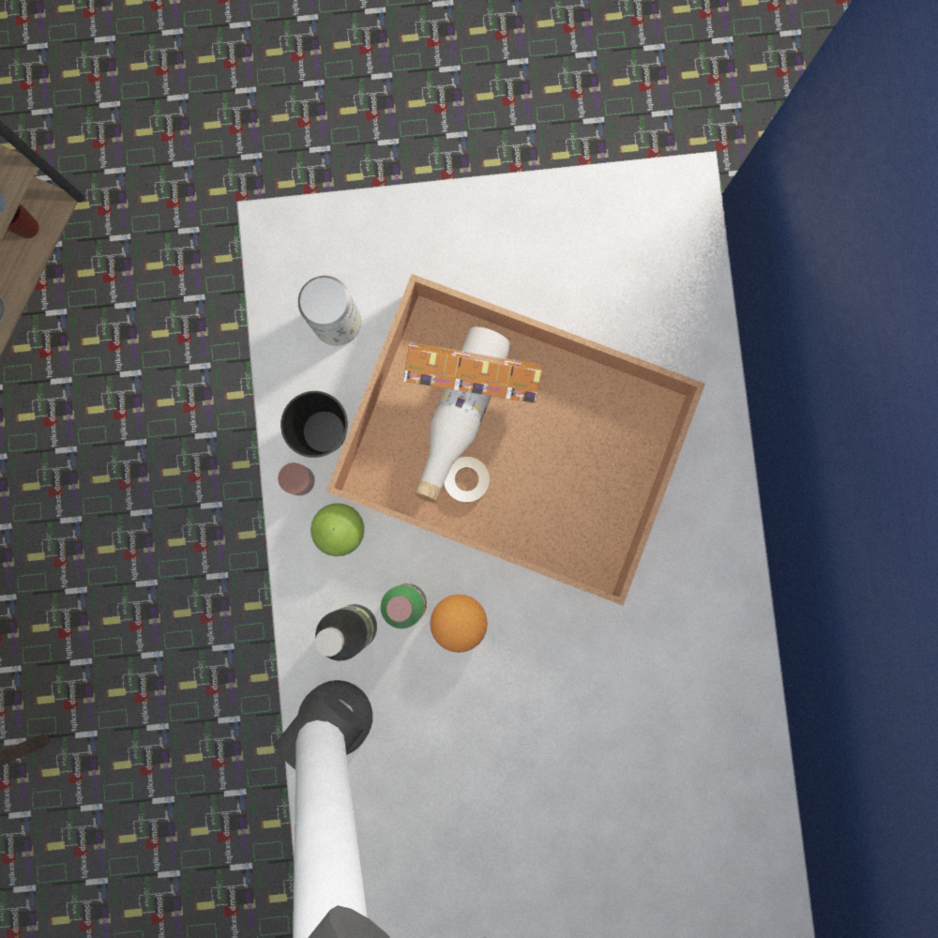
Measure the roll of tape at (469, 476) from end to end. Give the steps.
Real span ≈ 5.8 cm
Opposite edges: (459, 500), (477, 460)
Apparent span = sqrt((477 - 459)^2 + (500 - 460)^2) = 44 px
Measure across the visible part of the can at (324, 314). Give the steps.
Real span ≈ 6.3 cm
Opposite edges: (309, 326), (350, 295)
Apparent span = sqrt((350 - 309)^2 + (326 - 295)^2) = 51 px
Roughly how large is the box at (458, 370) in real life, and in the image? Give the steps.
Real span ≈ 16.7 cm
Opposite edges: (407, 362), (539, 384)
Apparent span = sqrt((539 - 407)^2 + (384 - 362)^2) = 134 px
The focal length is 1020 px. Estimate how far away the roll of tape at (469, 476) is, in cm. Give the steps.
Distance from the camera = focal length * real span / apparent span = 1020 * 5.8 / 44 = 134.5 cm
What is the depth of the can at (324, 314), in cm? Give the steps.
Distance from the camera = focal length * real span / apparent span = 1020 * 6.3 / 51 = 126.0 cm
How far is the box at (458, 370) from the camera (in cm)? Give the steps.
Distance from the camera = focal length * real span / apparent span = 1020 * 16.7 / 134 = 127.1 cm
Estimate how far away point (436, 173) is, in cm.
230.4
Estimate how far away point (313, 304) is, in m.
1.263
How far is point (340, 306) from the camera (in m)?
1.262
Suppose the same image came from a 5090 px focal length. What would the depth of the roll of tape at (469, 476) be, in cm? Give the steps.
Distance from the camera = focal length * real span / apparent span = 5090 * 5.8 / 44 = 671.0 cm
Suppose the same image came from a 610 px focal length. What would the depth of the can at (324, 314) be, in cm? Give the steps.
Distance from the camera = focal length * real span / apparent span = 610 * 6.3 / 51 = 75.4 cm
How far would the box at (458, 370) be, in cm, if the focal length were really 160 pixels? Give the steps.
Distance from the camera = focal length * real span / apparent span = 160 * 16.7 / 134 = 19.9 cm
